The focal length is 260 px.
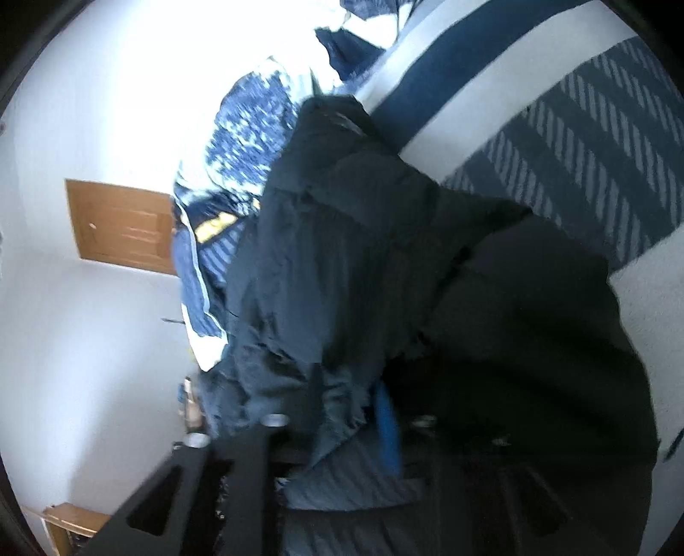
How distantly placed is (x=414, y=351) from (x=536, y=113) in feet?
0.47

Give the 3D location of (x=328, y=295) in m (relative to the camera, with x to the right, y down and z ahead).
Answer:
(-0.008, -0.003, 0.117)

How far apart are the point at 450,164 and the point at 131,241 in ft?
8.64

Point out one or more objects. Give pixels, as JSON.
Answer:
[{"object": "striped bedspread", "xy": [576, 149]}]

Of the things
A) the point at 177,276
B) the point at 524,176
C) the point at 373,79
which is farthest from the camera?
the point at 177,276

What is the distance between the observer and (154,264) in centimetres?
208.9

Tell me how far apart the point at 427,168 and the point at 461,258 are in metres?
0.10

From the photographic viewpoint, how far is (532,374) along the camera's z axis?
2.97 inches

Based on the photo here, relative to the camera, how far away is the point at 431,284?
97mm

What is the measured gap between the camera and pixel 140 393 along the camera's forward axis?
157.0 centimetres

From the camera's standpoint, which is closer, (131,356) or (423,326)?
(423,326)

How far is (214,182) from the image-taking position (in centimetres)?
60.3

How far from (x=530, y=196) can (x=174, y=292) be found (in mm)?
2775

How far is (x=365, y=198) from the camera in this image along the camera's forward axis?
121 mm

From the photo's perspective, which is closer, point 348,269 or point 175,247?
point 348,269

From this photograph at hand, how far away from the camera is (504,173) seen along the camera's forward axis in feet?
0.35

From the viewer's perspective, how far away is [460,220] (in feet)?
0.34

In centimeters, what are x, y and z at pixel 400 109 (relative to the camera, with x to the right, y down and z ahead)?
(4.9, -17.8, 19.2)
